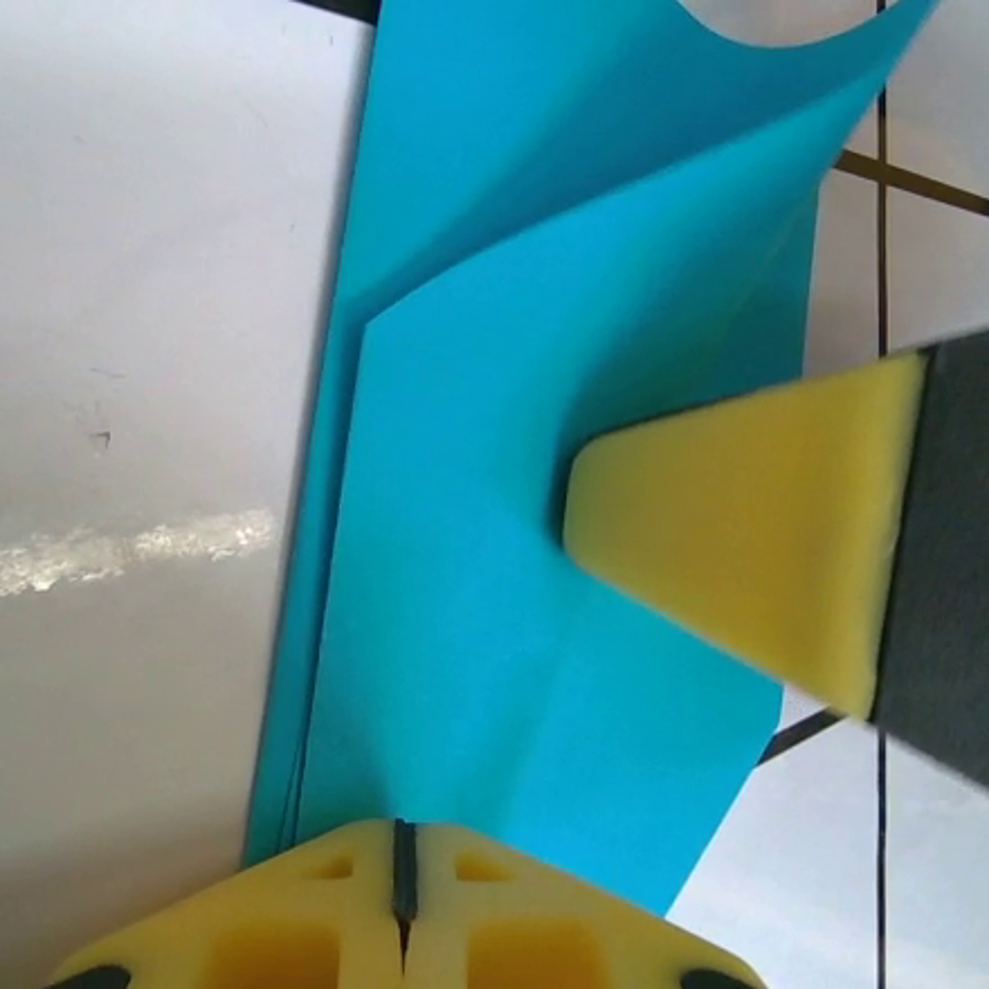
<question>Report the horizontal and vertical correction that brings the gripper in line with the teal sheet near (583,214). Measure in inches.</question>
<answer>0.8 inches right and 2.4 inches up.</answer>
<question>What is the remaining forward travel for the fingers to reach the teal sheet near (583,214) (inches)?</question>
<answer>1.7 inches.</answer>
